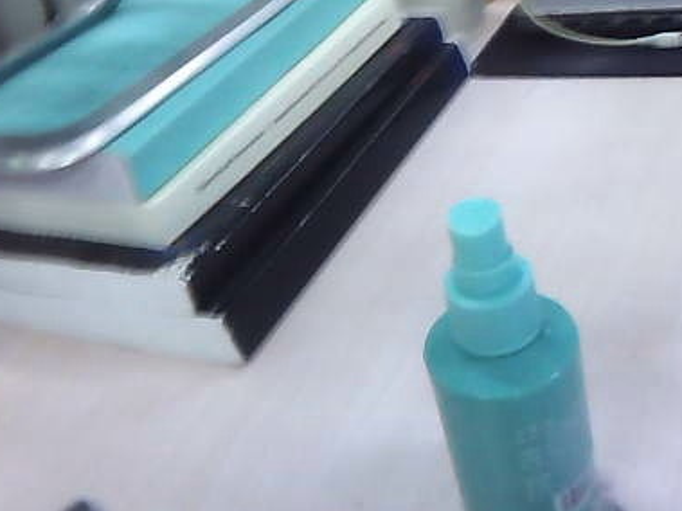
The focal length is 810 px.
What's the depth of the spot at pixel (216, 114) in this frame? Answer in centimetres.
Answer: Depth: 40.4 centimetres.
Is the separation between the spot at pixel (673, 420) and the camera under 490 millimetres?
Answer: yes
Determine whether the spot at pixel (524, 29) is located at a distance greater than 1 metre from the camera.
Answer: no
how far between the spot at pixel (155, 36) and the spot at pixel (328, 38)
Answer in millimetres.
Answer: Close to 97 millimetres.
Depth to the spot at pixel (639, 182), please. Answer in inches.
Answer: The camera is 16.1 inches from the spot at pixel (639, 182).
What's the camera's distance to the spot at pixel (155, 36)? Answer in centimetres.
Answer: Approximately 46.4 centimetres.
